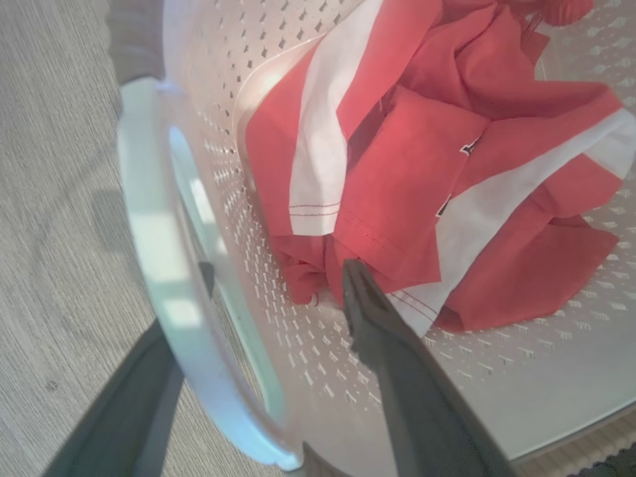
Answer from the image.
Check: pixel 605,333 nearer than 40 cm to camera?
Yes
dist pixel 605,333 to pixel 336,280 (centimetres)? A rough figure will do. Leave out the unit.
14
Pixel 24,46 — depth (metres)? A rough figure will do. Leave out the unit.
0.18
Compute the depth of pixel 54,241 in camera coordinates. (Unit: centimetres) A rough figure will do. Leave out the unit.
22
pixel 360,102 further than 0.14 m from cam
Yes
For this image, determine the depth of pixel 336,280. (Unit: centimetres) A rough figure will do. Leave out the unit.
20
